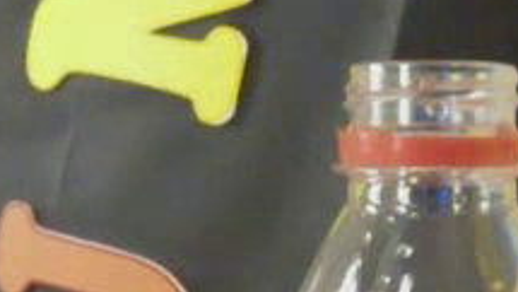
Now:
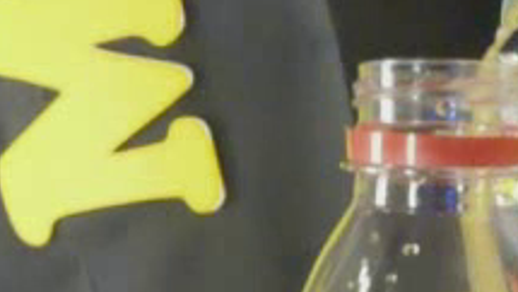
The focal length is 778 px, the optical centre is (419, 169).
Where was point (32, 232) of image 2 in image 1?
[41, 75]
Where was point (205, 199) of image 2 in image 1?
[213, 110]
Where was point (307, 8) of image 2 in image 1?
out of view
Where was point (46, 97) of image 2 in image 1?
out of view
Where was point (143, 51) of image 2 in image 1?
out of view
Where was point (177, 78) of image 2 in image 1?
out of view
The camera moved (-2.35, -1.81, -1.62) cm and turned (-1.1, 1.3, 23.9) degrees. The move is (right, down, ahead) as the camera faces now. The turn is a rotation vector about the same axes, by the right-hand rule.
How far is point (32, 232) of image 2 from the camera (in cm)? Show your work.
Same point in image 1: (41, 75)
Lens distortion: too large to triangulate
Estimated depth ≈ 82.4 cm
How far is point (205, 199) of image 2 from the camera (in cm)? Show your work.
Same point in image 1: (213, 110)
Lens distortion: too large to triangulate
Estimated depth ≈ 84.2 cm
